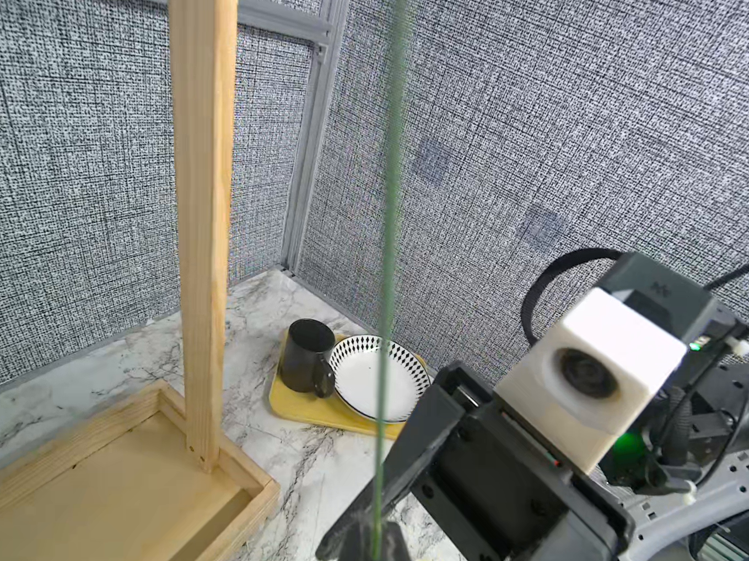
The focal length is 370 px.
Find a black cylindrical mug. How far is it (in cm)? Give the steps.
Pixel: (312, 340)
Edges: (282, 357), (327, 358)
Apparent size = √((327 − 282)² + (358 − 357)²) = 45 px
Physical size ≈ 7.5 cm
Depth = focal length × physical size ÷ apparent size = 370 × 7.5 ÷ 45 = 61.7 cm
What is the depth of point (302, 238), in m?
0.921
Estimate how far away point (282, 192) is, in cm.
83.4
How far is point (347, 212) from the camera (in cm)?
82.6
